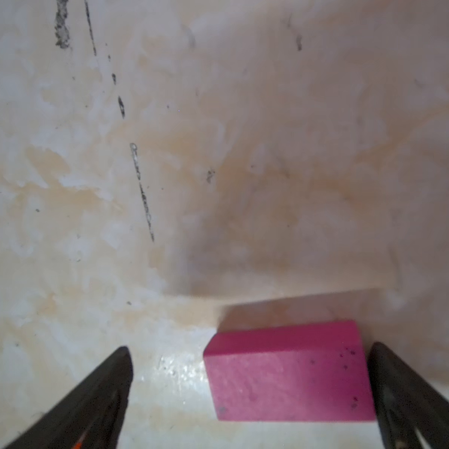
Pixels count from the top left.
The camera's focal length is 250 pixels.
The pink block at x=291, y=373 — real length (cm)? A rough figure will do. 6 cm
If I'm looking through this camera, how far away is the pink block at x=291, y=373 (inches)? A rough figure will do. 4 in
